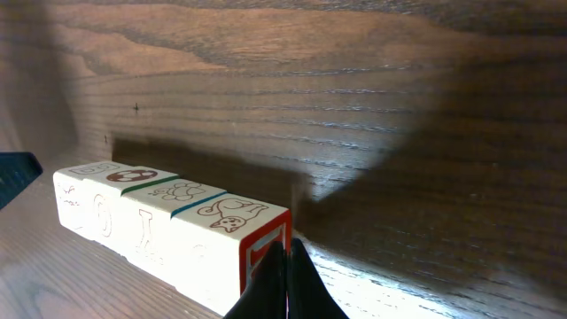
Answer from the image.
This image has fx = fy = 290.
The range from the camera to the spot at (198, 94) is 12 cm.
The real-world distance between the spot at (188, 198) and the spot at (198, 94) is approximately 4 cm.
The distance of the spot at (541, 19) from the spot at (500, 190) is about 4 cm.
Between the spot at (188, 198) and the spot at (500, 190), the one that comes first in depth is the spot at (500, 190).
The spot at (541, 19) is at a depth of 6 cm.
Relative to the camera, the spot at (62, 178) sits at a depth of 13 cm.
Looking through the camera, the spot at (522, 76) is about 6 cm away.
